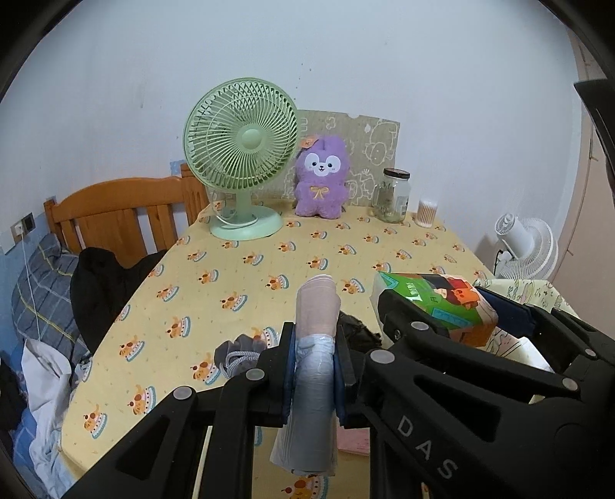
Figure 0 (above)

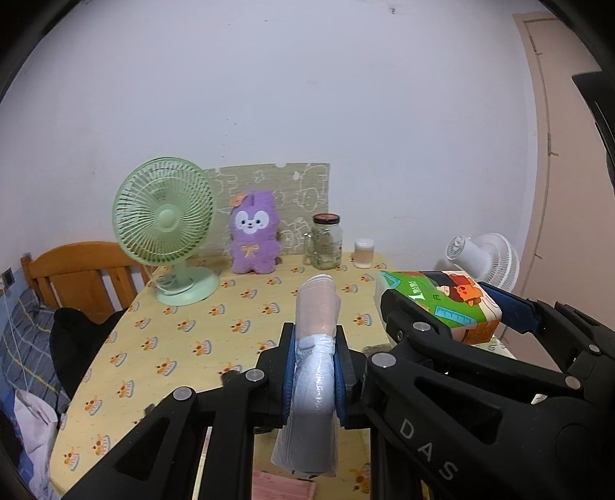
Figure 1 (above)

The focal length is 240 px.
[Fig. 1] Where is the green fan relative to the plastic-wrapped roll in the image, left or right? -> left
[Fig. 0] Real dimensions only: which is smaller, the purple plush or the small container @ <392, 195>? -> small container
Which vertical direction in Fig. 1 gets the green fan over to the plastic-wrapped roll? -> down
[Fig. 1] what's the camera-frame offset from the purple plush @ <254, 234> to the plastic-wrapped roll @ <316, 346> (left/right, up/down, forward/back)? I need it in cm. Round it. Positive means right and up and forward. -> (+14, -12, -50)
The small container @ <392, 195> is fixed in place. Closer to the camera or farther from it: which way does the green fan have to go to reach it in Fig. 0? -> farther
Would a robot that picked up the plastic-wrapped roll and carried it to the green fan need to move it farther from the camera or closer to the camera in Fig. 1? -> farther
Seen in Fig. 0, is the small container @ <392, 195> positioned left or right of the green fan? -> right
